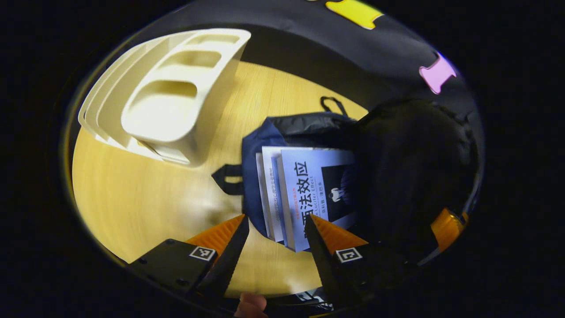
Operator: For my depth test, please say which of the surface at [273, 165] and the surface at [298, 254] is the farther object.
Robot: The surface at [298, 254].
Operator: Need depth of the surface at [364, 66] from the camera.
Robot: 0.26 meters.
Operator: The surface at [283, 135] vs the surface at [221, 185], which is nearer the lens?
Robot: The surface at [221, 185].
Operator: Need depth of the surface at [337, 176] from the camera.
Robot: 0.22 meters.
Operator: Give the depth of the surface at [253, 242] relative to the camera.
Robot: 0.22 meters.
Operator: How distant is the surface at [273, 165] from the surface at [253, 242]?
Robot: 0.18 meters.
